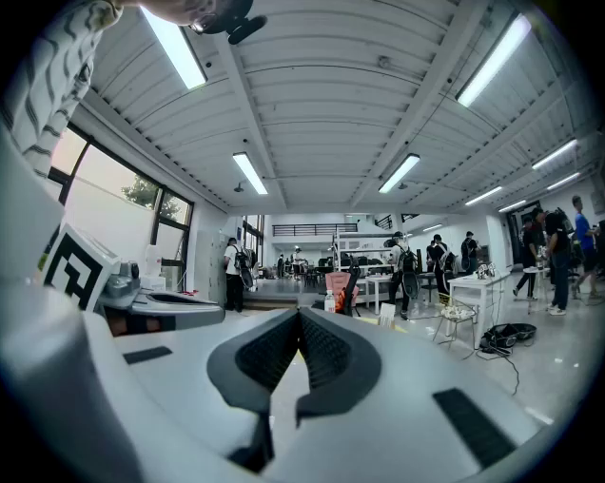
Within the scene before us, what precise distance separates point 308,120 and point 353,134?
27.49 inches

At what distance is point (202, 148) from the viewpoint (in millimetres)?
1850

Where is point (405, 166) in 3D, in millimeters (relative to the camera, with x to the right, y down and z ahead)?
(1625, -1172, 1821)

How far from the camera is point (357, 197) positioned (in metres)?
3.470

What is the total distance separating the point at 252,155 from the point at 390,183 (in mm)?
2567

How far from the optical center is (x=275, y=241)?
4.850 metres

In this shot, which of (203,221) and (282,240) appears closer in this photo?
(203,221)

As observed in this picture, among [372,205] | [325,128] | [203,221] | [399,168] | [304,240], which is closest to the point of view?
[325,128]

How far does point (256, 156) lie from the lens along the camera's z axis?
2.225 meters

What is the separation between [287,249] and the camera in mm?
5021

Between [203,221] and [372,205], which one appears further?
[372,205]

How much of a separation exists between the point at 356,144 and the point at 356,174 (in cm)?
85.0

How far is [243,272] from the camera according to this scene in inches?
123.38

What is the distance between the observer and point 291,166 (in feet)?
8.371

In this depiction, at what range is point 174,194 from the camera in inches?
99.17

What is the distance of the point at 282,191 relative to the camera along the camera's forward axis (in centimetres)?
335.0

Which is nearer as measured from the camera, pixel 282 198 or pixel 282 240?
pixel 282 198

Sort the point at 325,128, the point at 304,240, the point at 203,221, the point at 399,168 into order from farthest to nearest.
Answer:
1. the point at 304,240
2. the point at 203,221
3. the point at 399,168
4. the point at 325,128

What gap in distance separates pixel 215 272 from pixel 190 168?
7.596 feet

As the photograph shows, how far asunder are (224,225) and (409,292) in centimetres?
497.4

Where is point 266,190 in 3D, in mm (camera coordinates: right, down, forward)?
(-715, -1019, 2738)

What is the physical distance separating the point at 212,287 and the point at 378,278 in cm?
375.1

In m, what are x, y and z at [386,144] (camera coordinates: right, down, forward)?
(1.350, -1.545, 1.847)
